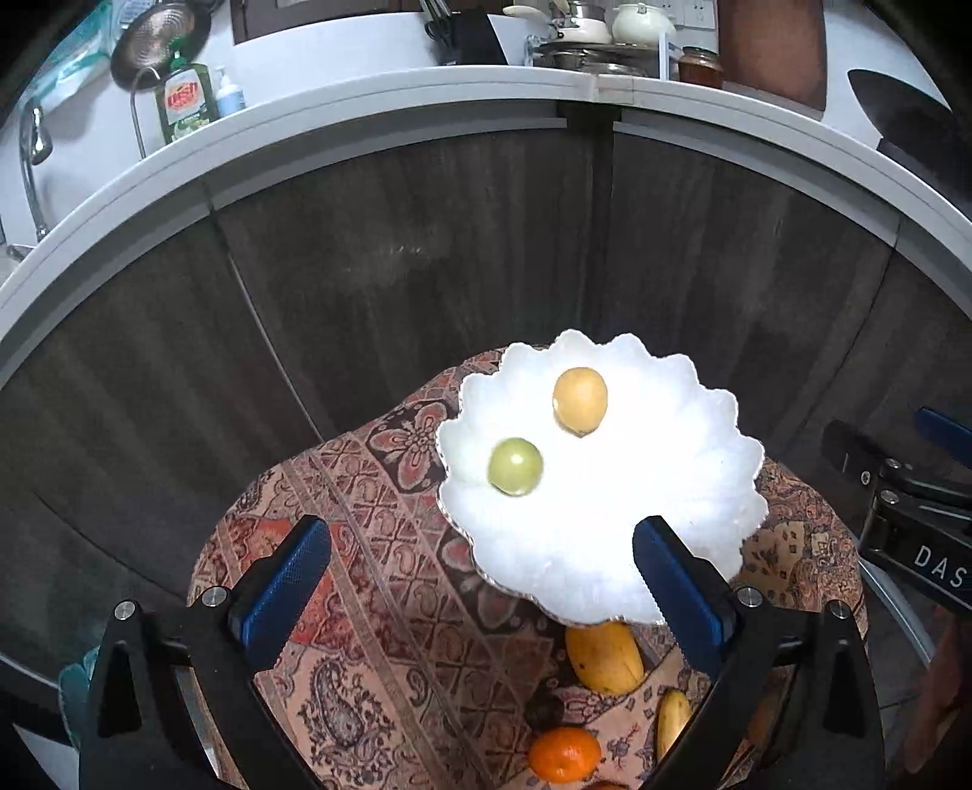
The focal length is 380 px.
Prompt: If the image is covered over from the top downward, is the mango hidden before the green round fruit at (515, 466)?
Response: no

Prompt: If a scanner read this picture from top to bottom, which of the yellow fruit at (579, 400) or the dark small fruit at (543, 710) would get scanned last?
Response: the dark small fruit

